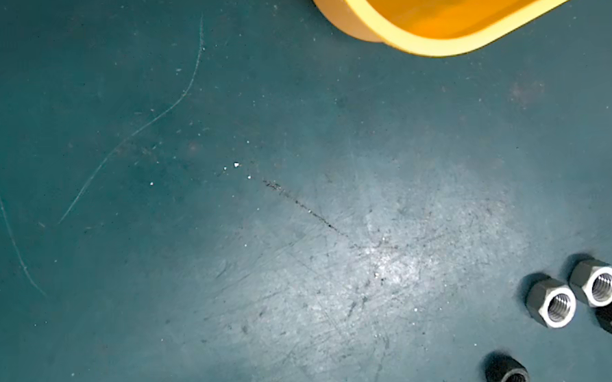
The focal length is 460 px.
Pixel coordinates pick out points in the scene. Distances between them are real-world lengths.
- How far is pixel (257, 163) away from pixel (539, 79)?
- 16.8 centimeters
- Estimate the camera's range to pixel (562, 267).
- 29.7 centimeters
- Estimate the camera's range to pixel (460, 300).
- 28.0 centimeters
